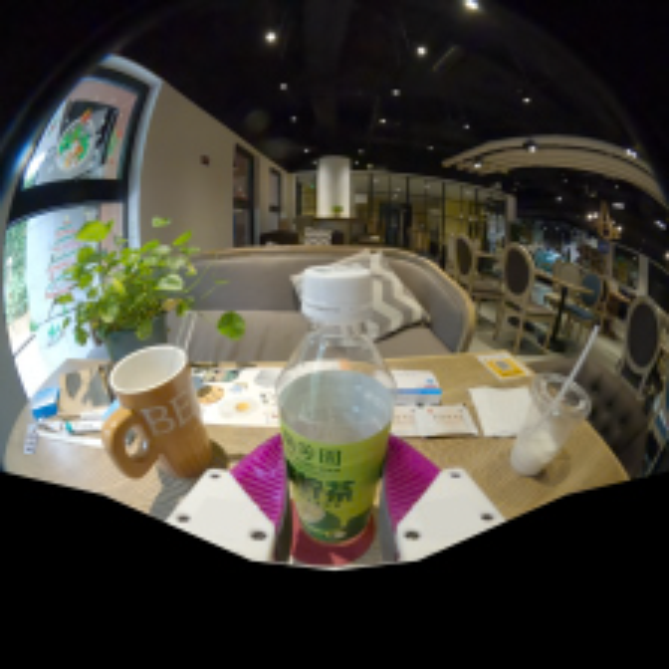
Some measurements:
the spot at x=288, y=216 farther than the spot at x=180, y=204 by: 3.8 m
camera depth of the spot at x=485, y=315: 3.1 m
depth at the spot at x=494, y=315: 3.1 m
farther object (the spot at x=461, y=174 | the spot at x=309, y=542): the spot at x=461, y=174
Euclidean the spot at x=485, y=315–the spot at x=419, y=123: 3.1 m
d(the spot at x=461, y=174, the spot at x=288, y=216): 4.3 m
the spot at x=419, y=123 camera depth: 2.9 m
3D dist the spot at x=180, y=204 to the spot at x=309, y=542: 2.4 m
